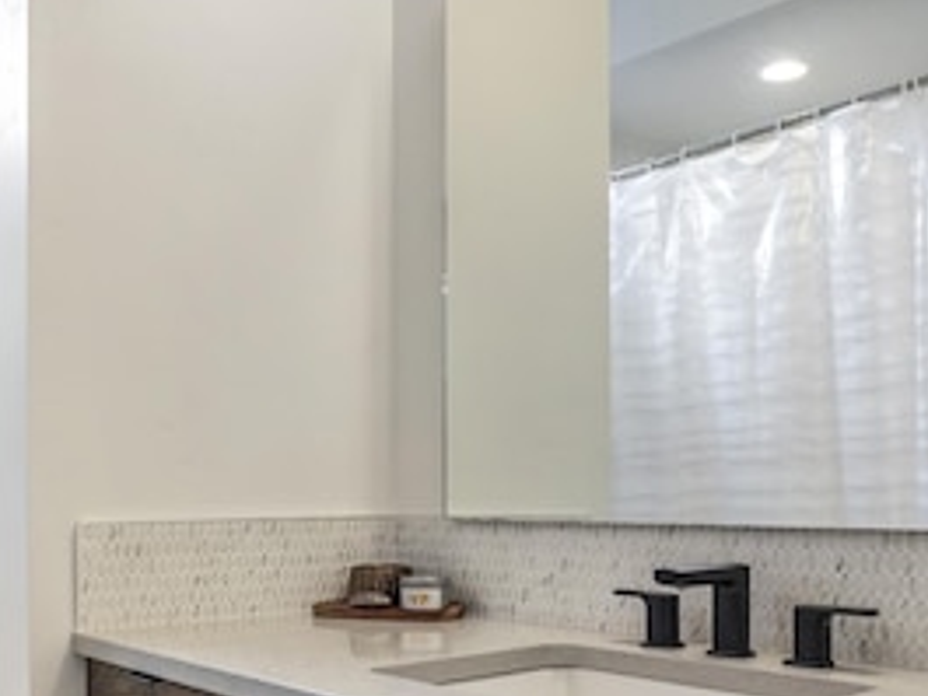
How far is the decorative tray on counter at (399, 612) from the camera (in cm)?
171.3
